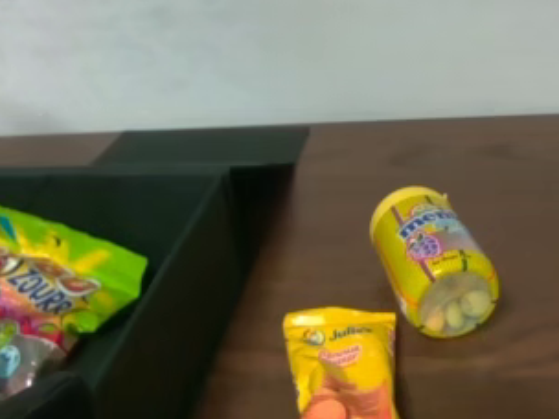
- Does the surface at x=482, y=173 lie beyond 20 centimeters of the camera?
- Yes
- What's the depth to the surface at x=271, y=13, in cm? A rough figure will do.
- Approximately 57 centimeters
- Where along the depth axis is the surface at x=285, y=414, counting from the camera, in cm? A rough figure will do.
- Approximately 31 centimeters
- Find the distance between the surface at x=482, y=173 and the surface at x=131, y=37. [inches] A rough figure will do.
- Approximately 14 inches
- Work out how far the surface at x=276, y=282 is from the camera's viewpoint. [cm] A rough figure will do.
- Approximately 40 centimeters
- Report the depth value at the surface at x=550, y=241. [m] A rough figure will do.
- Approximately 0.39 meters
